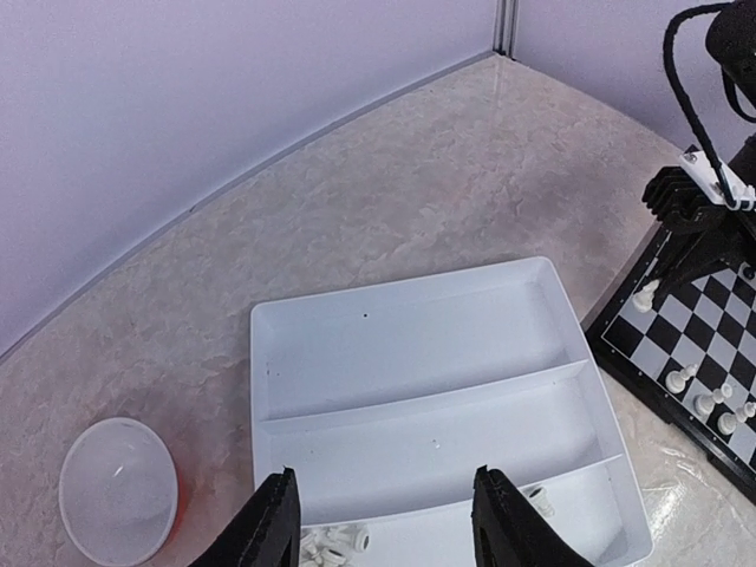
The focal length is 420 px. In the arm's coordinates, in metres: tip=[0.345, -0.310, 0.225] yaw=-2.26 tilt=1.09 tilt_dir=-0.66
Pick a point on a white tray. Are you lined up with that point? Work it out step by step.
White tray: pixel (397, 386)
Spot straight below the gripper: (401, 530)
Error right in the image ≈ 0.001 m
Error up in the image ≈ 0.115 m
Image right, in the arm's axes = (cos(yaw), sin(yaw)) = (cos(-2.26), sin(-2.26)) = (-0.636, -0.772)
Image up, in the arm's axes = (-sin(yaw), cos(yaw)) = (0.772, -0.636)
Move = error right * image right + error up * image up = 0.001 * (-0.636, -0.772) + 0.115 * (0.772, -0.636) = (0.088, -0.074) m
Target = tip + move = (0.345, -0.310) + (0.088, -0.074) = (0.433, -0.384) m
Distance to move = sqrt(0.088^2 + (-0.074)^2) = 0.115 m
Lined up (within 0.02 m)? 0.115 >= 0.02, so no
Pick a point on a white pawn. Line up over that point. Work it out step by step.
White pawn: pixel (644, 298)
Spot straight below the gripper: (401, 530)
Error right in the image ≈ 0.203 m
Error up in the image ≈ 0.144 m
Image right, in the arm's axes = (cos(yaw), sin(yaw)) = (cos(-2.26), sin(-2.26)) = (-0.636, -0.772)
Image up, in the arm's axes = (-sin(yaw), cos(yaw)) = (0.772, -0.636)
Move = error right * image right + error up * image up = 0.203 * (-0.636, -0.772) + 0.144 * (0.772, -0.636) = (-0.018, -0.248) m
Target = tip + move = (0.345, -0.310) + (-0.018, -0.248) = (0.327, -0.558) m
Distance to move = sqrt((-0.018)^2 + (-0.248)^2) = 0.249 m
Already lined up (within 0.02 m)? 0.249 >= 0.02, so no
